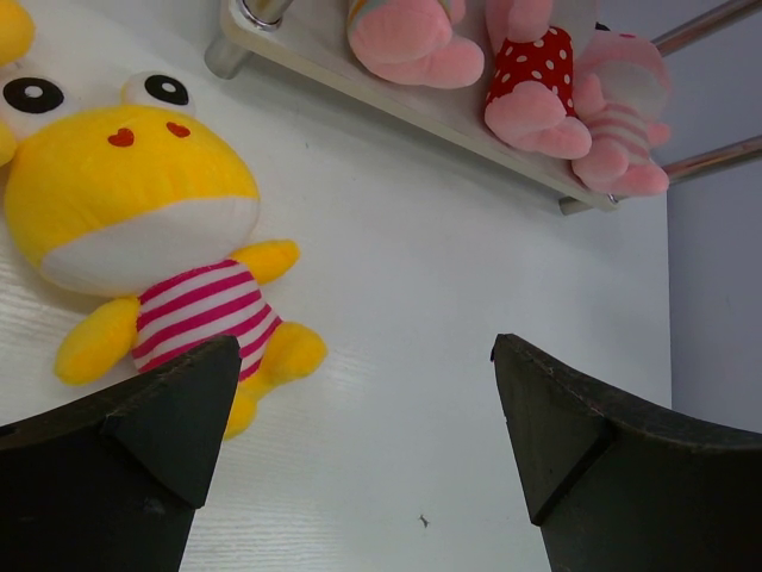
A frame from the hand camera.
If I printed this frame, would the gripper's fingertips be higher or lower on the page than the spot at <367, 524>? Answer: Higher.
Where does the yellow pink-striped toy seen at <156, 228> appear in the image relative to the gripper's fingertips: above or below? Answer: Above.
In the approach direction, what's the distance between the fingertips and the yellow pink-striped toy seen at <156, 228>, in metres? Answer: Roughly 0.079 metres.
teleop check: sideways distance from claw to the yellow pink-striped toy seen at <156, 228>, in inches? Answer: 4.0 inches left.
